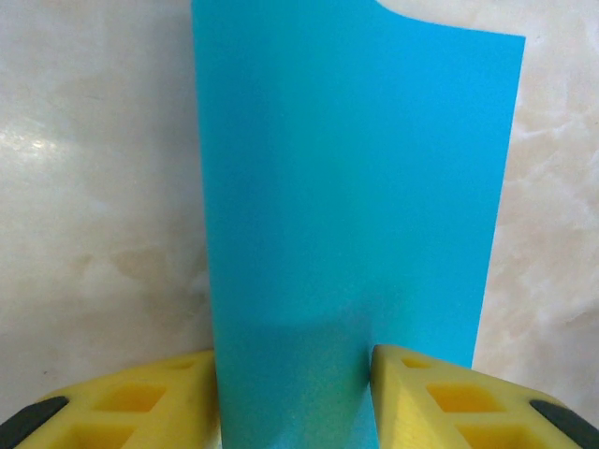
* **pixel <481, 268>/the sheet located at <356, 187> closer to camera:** The sheet located at <356, 187>.
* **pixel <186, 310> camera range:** 8 centimetres.
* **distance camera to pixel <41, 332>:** 7 centimetres.
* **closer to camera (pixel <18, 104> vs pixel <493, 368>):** Pixel <18, 104>.
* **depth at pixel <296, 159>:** 7 centimetres.
